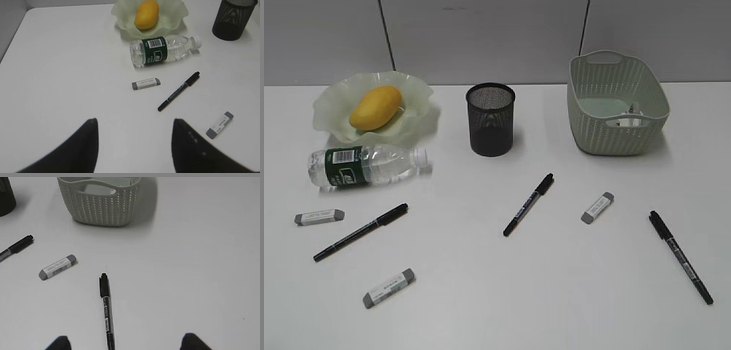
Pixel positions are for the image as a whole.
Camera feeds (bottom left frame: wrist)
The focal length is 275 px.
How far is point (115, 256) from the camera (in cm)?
47.7
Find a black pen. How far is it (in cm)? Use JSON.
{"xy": [107, 312], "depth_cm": 39.6}
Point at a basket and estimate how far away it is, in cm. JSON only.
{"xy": [101, 200], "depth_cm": 46.9}
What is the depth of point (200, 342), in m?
0.108
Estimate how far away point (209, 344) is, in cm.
37.9
